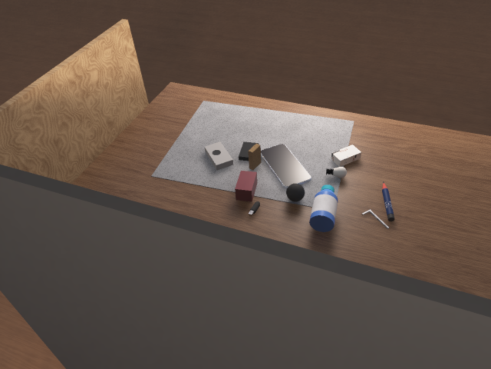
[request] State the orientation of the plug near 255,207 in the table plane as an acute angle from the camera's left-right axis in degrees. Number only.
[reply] 62
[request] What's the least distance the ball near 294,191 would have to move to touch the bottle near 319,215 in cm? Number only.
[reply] 2.6
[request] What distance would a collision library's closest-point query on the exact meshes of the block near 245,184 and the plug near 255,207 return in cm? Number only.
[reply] 1.1
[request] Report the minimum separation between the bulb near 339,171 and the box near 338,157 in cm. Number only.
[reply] 2.0
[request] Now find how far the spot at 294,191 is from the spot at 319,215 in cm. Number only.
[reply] 9.8
